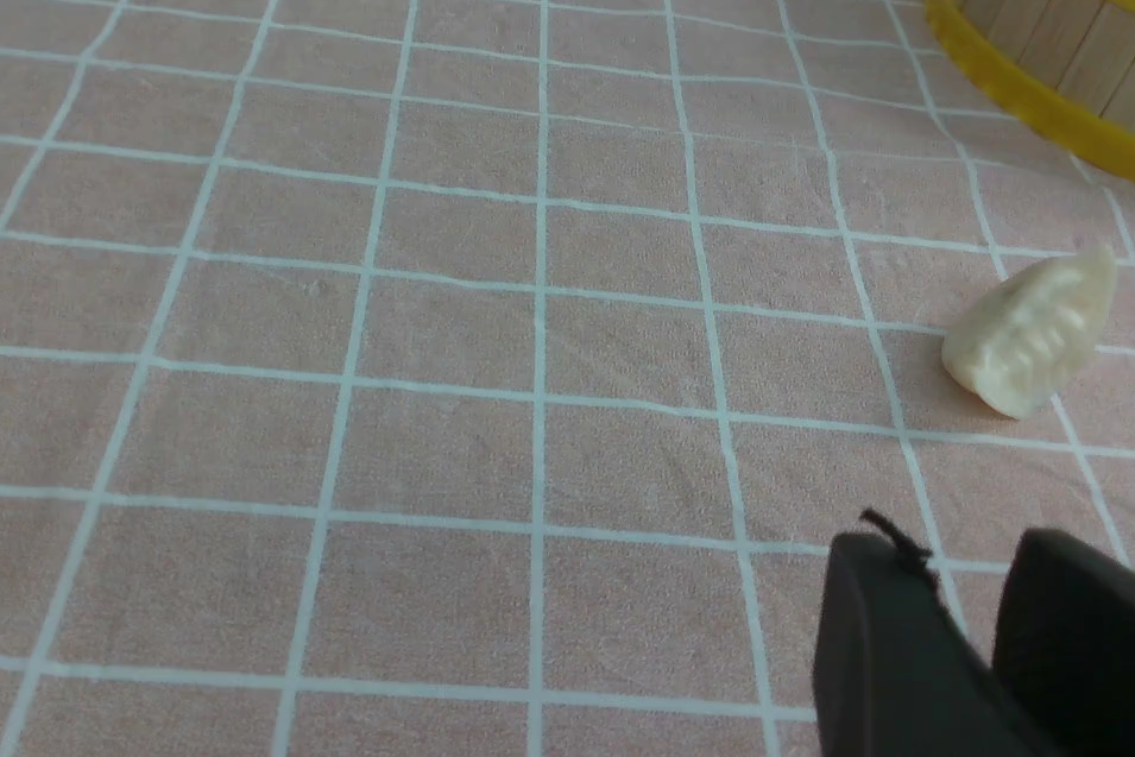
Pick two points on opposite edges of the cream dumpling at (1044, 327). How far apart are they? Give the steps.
Real size ≈ 3.2 cm
Edge pixels: (1002, 283), (1082, 366)
Size in the image = √((1082 − 1002)² + (366 − 283)²) = 115 px
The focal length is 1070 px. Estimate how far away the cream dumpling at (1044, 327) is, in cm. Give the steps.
Depth = focal length × real size ÷ size in the image = 1070 × 3.2 ÷ 115 = 29.8 cm
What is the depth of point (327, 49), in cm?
37.0
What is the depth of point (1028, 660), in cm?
11.1
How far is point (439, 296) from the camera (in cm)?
29.3
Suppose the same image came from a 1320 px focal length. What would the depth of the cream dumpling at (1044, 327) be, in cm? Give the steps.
Depth = focal length × real size ÷ size in the image = 1320 × 3.2 ÷ 115 = 36.7 cm
